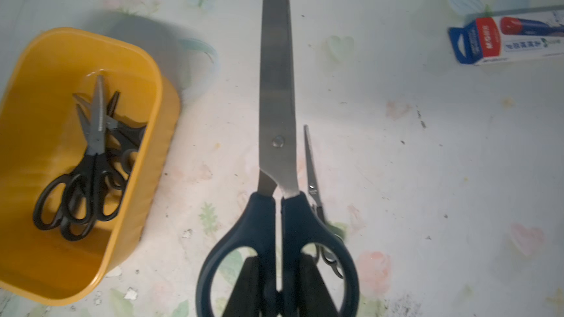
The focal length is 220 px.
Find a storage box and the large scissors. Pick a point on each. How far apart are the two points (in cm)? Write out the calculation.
Storage box: pixel (530, 36), depth ≈ 26.4 cm
Large scissors: pixel (304, 230), depth ≈ 8.5 cm
Gap across the image ≈ 33.4 cm
Depth gap = 26.4 - 8.5 = 17.9 cm
Straight-line distance = √(gap across the image² + depth gap²) = √(33.4² + 17.9²) = 37.9 cm
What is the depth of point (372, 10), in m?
0.296
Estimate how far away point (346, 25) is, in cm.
29.5
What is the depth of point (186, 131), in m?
0.287
